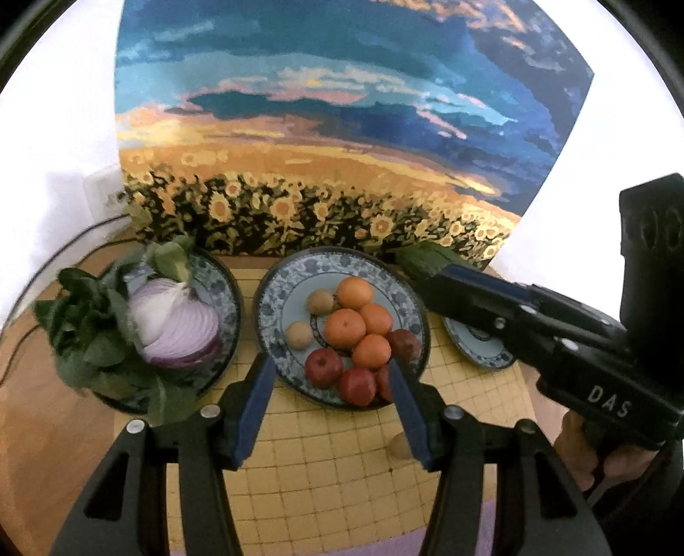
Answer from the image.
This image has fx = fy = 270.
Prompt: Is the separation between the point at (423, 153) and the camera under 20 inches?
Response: Yep

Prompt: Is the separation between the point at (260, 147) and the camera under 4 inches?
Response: Nope

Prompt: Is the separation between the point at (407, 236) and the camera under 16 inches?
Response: Yep

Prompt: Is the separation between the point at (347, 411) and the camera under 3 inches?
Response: Nope

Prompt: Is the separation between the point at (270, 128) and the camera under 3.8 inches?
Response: Nope

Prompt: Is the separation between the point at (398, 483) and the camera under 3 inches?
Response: Nope

